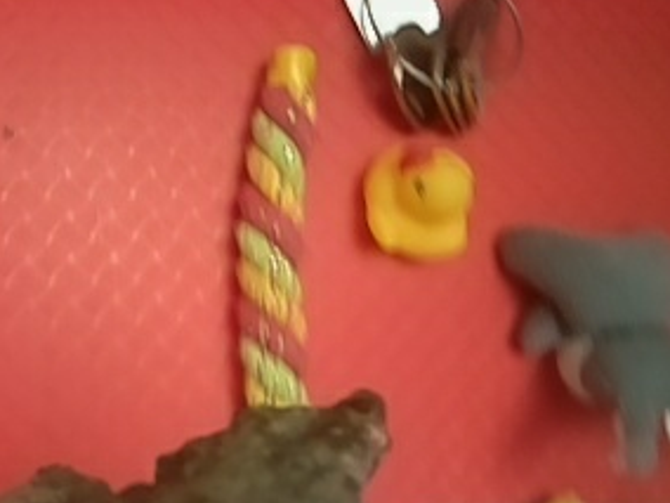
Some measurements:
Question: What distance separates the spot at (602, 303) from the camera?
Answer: From the lens, the spot at (602, 303) is about 247 mm away.

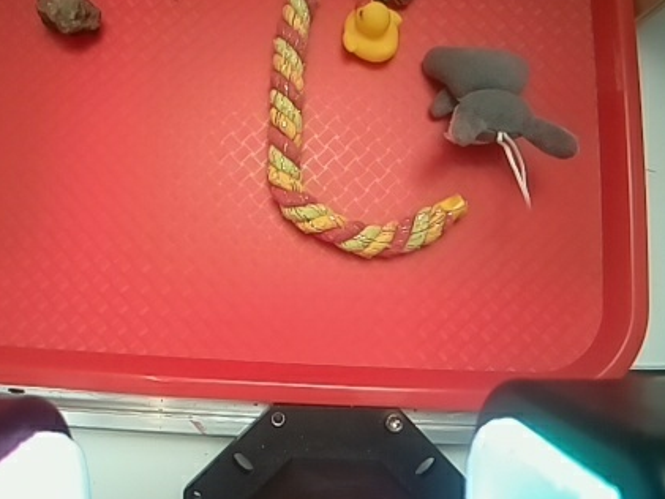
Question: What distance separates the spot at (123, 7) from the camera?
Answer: From the lens, the spot at (123, 7) is about 293 mm away.

